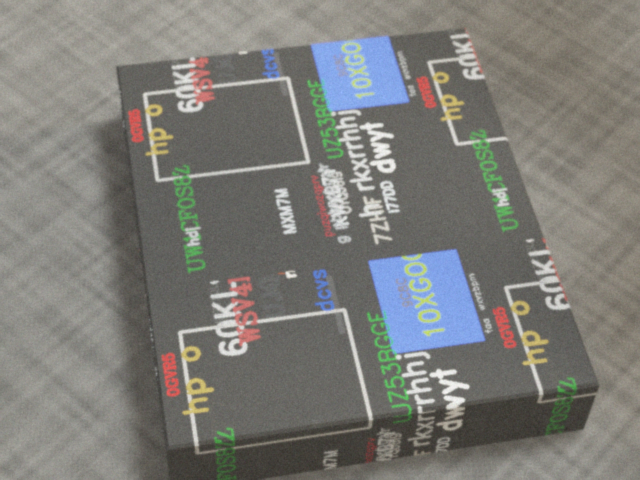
[request] How far away from the viewer does the point at x=457, y=43 sit? Roughly is fine.
[reply] The estimated depth of the point at x=457, y=43 from the camera is 43 centimeters.
[request] Report the depth value at the box located at x=341, y=260. Roughly is fine.
[reply] Looking through the camera, the box located at x=341, y=260 is about 37 centimeters away.
[request] How far is the box located at x=341, y=260 away from the point at x=191, y=264? Roughly is fine.
[reply] The distance of the box located at x=341, y=260 from the point at x=191, y=264 is about 4 centimeters.
[request] How far does the point at x=199, y=463 lie from the point of view of this shot? Roughly is fine.
[reply] The point at x=199, y=463 has a depth from the camera of 34 centimeters.
[request] So how far away from us is the point at x=581, y=454 in this picture? Roughly is fine.
[reply] The camera sees the point at x=581, y=454 at a depth of 36 centimeters.
[request] Give me the range from the camera to the point at x=10, y=438. Roughly is fine.
[reply] In camera coordinates, the point at x=10, y=438 has a depth of 36 centimeters.
[request] Give me the depth of the point at x=480, y=278. Roughly is fine.
[reply] The camera sees the point at x=480, y=278 at a depth of 37 centimeters.
[request] How far are the point at x=199, y=463 and the point at x=457, y=43 from each other? Roughly is fine.
[reply] The direct distance between the point at x=199, y=463 and the point at x=457, y=43 works out to 17 centimeters.
